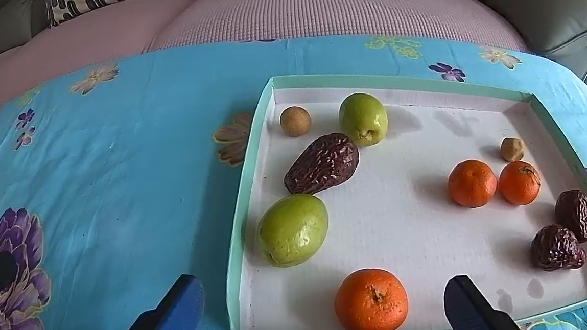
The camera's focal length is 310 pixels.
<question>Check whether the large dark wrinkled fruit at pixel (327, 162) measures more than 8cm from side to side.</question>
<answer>No</answer>
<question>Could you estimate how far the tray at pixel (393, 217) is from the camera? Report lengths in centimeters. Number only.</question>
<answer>21.7</answer>
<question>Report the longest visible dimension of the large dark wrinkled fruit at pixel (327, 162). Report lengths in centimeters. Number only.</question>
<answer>5.4</answer>
